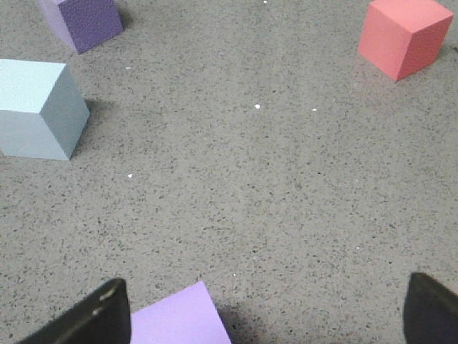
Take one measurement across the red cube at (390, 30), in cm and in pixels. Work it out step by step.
True size ≈ 8.6 cm
Edge pixels: (365, 20), (439, 50)
Apparent size = √((439 − 365)² + (50 − 20)²) = 80 px
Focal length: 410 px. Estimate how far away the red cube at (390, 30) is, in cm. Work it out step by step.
Depth = focal length × true size ÷ apparent size = 410 × 8.6 ÷ 80 = 44.1 cm
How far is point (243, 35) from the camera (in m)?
0.490
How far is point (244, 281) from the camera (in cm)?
31.9
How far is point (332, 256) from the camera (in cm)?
33.2
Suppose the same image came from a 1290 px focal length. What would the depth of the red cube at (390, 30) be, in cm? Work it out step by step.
Depth = focal length × true size ÷ apparent size = 1290 × 8.6 ÷ 80 = 138.7 cm
